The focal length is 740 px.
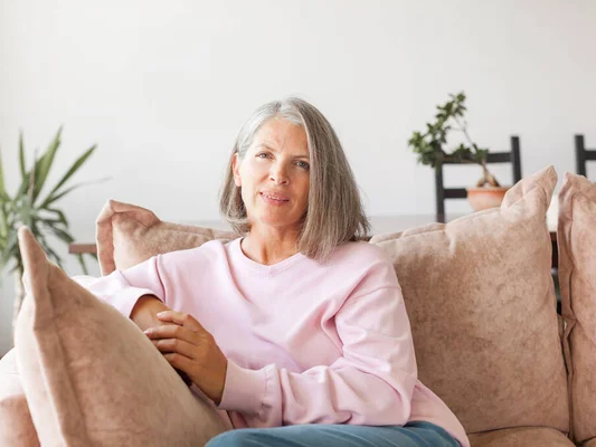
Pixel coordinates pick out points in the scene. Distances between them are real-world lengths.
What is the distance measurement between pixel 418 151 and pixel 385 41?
95cm

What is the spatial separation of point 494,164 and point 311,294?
8.09 ft

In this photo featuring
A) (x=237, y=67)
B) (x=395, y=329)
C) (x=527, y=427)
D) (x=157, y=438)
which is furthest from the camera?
(x=237, y=67)

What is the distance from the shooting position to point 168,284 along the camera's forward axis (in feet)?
4.93

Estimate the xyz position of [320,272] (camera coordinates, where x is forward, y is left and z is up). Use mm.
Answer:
(1453, -44, -95)

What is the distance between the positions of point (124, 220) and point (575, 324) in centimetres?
103

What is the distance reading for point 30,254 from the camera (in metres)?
0.94

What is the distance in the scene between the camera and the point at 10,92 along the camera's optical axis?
3573mm

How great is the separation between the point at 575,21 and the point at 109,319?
3.30 metres

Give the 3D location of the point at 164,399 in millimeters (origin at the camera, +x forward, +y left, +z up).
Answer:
(1057, 189, -250)

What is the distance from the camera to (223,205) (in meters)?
1.68

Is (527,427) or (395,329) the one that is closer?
(395,329)

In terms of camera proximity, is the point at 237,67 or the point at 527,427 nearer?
the point at 527,427

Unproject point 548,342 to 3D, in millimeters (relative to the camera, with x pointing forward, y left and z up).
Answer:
(1594, -536, -255)

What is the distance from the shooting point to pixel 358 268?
141 centimetres

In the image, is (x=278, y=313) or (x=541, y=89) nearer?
(x=278, y=313)

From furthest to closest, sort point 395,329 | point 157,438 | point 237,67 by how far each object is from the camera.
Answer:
1. point 237,67
2. point 395,329
3. point 157,438

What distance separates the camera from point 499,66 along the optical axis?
3660mm

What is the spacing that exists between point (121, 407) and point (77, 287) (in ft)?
0.56

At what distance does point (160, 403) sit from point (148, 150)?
2680 millimetres

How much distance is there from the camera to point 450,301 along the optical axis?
1573mm

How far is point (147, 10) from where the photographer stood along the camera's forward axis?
3.57 meters

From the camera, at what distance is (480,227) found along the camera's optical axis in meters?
1.62
